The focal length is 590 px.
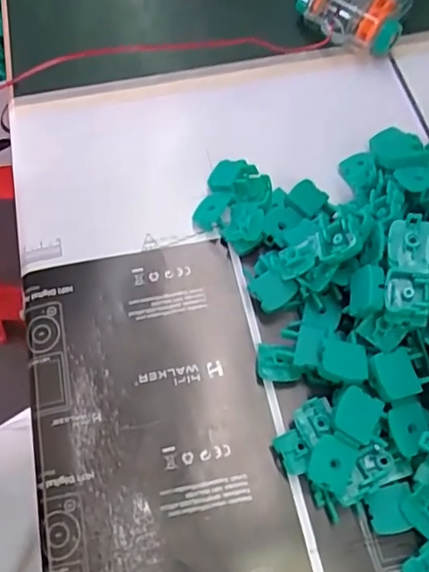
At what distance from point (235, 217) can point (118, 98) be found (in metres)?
0.117

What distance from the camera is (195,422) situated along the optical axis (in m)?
0.278

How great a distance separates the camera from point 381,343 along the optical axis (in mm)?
267

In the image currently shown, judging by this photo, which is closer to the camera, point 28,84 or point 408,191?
point 408,191

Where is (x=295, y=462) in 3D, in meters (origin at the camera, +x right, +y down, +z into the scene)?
(0.035, 0.076, 0.265)

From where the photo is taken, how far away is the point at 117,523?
0.261 metres

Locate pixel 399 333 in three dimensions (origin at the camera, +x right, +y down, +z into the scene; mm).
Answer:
(81, 20, 266)

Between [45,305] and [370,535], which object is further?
[45,305]

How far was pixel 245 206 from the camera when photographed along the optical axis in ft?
1.033

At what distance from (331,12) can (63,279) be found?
0.767ft

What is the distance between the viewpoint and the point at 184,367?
0.945 feet

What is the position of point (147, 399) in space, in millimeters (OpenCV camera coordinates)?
(-32, 53, 282)

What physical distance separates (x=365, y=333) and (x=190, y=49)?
198 millimetres

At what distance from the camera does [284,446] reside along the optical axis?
0.267 m

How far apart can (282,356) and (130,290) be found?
0.275ft

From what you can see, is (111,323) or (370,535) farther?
(111,323)

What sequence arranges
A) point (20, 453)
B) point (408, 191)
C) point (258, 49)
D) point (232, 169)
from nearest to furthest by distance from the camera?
point (408, 191), point (232, 169), point (258, 49), point (20, 453)

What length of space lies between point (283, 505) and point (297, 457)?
0.022 m

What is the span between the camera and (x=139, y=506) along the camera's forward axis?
0.867 ft

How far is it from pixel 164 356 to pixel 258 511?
8.0 centimetres

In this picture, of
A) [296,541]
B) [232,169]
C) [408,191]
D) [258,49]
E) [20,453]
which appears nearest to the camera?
[296,541]

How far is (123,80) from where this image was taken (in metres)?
0.359

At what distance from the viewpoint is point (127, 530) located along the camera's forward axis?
0.852ft
